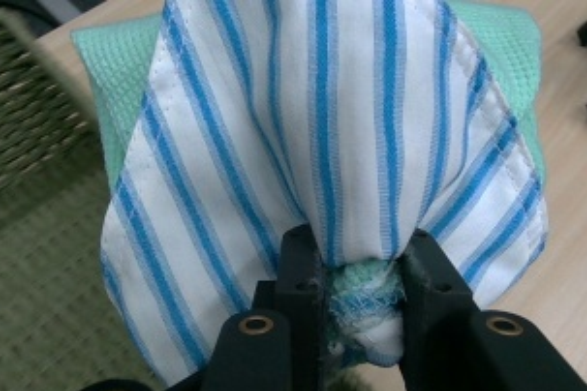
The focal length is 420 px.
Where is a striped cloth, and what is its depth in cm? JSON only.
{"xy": [328, 120], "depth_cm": 8.4}
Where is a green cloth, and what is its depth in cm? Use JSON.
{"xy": [117, 45], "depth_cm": 12.3}
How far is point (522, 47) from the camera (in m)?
0.118
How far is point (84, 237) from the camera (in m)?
0.306
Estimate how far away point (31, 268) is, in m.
0.295
